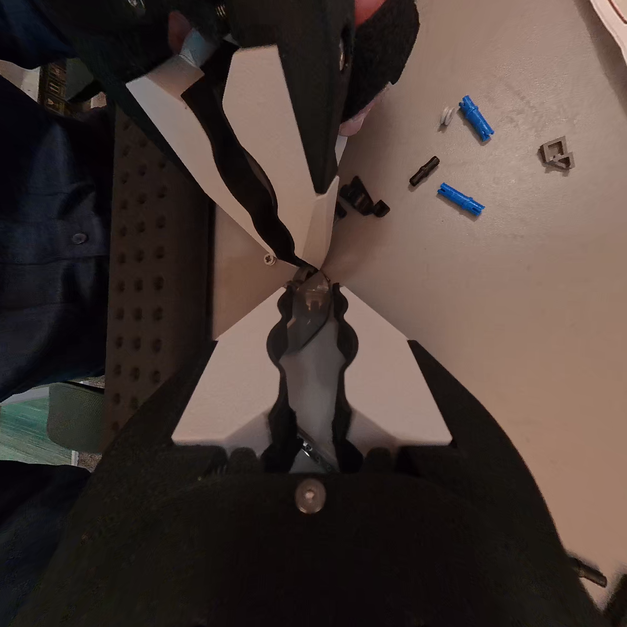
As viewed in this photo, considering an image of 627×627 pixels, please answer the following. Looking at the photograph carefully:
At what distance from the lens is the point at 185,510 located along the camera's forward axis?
47 millimetres

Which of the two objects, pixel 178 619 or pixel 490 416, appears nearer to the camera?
pixel 178 619

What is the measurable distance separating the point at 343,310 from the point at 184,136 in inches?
3.60

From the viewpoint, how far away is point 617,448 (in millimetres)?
108

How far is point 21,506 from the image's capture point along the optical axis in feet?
0.652

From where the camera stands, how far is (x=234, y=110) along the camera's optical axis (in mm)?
79

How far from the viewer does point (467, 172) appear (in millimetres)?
134

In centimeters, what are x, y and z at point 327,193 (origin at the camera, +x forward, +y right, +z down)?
(9.6, 0.5, -4.4)

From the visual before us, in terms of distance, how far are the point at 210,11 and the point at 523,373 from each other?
16.7cm

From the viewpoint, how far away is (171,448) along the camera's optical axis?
0.199ft

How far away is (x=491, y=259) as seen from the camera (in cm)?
12.8

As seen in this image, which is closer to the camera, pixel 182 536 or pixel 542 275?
pixel 182 536

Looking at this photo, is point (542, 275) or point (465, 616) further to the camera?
point (542, 275)

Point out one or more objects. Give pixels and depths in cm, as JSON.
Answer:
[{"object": "table", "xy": [475, 339], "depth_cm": 13.0}, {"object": "grey bracket", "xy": [554, 154], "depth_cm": 11.9}, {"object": "dark grey curved lego assembly", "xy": [307, 307], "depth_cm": 15.9}, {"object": "black pin", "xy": [424, 170], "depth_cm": 13.7}]

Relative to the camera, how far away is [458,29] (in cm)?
13.8

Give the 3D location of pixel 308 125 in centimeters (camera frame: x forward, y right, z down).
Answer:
(7.3, -0.1, -5.2)

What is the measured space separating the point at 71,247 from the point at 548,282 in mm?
359

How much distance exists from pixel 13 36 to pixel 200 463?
40.4 centimetres
